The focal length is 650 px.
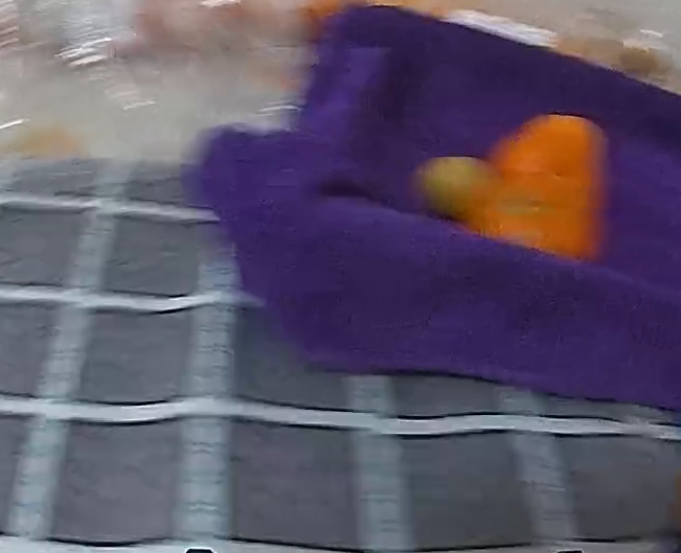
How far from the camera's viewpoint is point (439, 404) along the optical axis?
17.1 cm

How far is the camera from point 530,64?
0.322m

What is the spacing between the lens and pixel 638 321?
165mm

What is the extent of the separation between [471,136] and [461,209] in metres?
0.083

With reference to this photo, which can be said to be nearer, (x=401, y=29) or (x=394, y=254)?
(x=394, y=254)

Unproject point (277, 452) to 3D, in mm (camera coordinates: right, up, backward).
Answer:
(-15, -42, -151)

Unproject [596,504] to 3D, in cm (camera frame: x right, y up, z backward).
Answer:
(6.8, -5.8, -15.2)

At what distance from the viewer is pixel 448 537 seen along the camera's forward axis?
14.0 centimetres

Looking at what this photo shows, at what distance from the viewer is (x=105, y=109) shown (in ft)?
0.811

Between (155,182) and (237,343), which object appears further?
(155,182)

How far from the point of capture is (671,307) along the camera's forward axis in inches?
6.44

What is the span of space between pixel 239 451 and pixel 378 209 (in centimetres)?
6.9

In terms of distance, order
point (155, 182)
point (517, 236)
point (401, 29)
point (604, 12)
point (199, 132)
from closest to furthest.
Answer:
point (517, 236) < point (155, 182) < point (199, 132) < point (401, 29) < point (604, 12)

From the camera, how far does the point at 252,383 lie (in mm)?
165

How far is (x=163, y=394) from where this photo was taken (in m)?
0.159

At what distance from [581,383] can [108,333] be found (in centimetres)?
13.5

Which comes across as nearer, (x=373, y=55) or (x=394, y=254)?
(x=394, y=254)

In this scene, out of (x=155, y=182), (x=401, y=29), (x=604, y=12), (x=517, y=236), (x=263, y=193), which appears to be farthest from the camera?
(x=604, y=12)

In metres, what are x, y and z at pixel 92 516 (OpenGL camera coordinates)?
(-0.057, -0.052, -0.130)

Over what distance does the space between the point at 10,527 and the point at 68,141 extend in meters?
0.161

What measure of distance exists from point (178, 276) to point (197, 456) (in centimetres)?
6.4

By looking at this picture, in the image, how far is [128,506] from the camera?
0.439 feet

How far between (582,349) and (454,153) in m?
0.127
